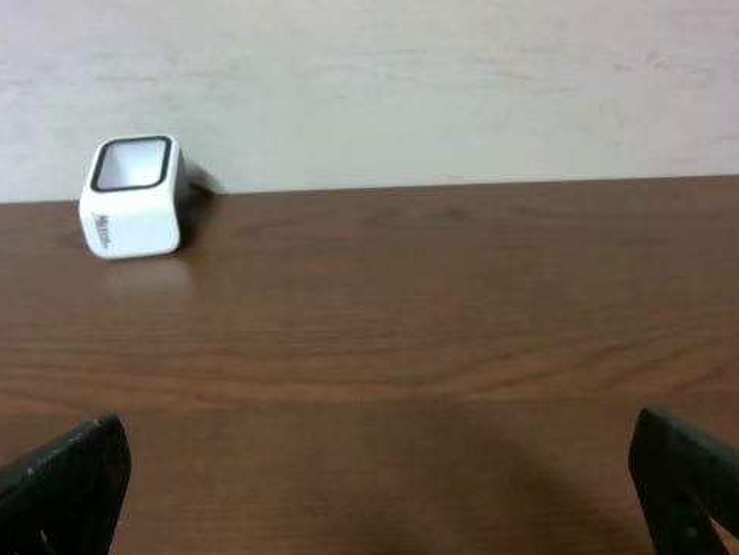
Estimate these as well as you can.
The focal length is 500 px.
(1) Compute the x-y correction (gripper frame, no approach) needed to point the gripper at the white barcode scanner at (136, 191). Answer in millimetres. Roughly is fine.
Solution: left 226 mm, then down 52 mm
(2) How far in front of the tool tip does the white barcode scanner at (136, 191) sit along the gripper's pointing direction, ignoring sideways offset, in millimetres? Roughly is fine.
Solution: around 386 mm
